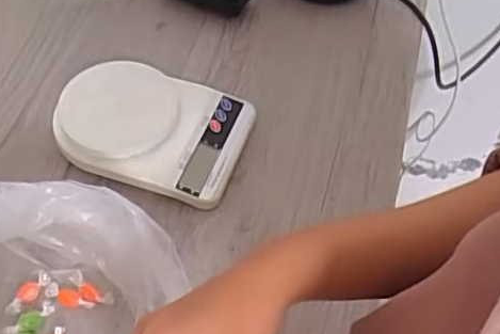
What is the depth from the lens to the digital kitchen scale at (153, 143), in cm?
60.4
